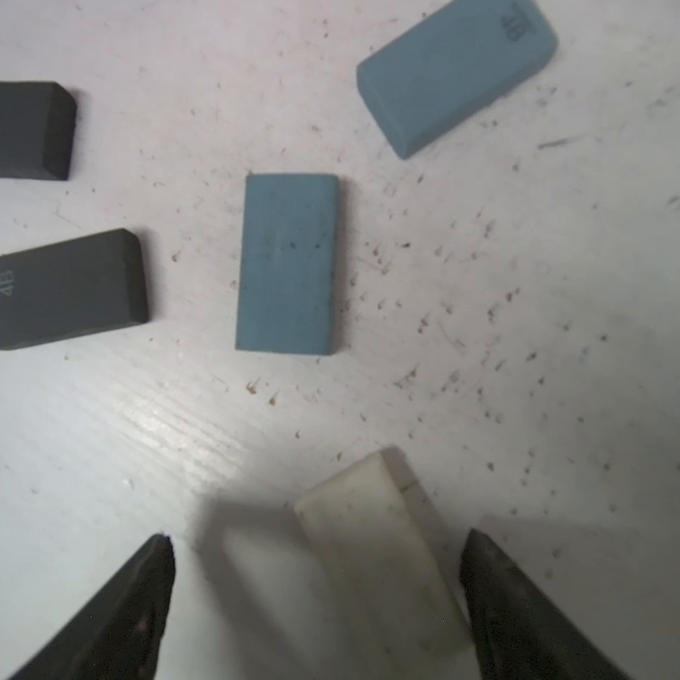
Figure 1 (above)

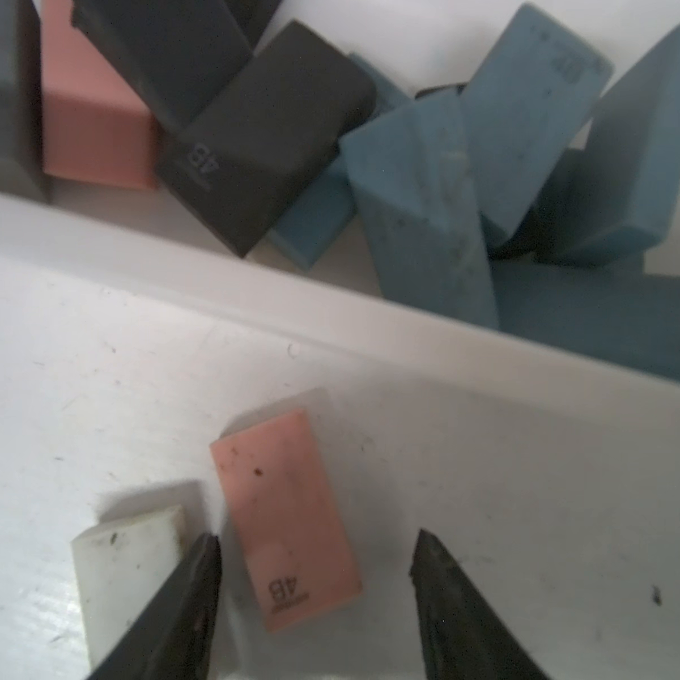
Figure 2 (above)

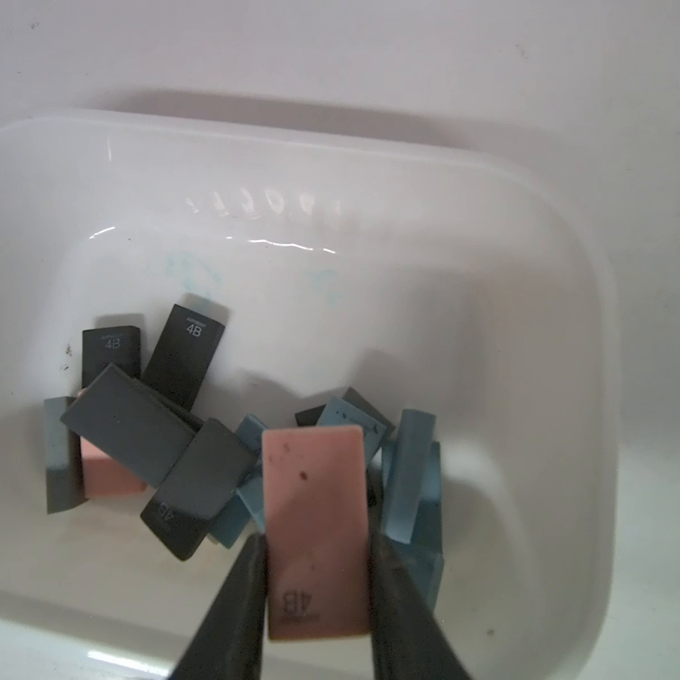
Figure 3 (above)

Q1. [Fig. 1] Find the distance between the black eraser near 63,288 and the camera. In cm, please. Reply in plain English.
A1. Close to 10.5cm.

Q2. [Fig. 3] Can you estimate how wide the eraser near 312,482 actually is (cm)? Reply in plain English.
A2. Best guess: 2.4cm.

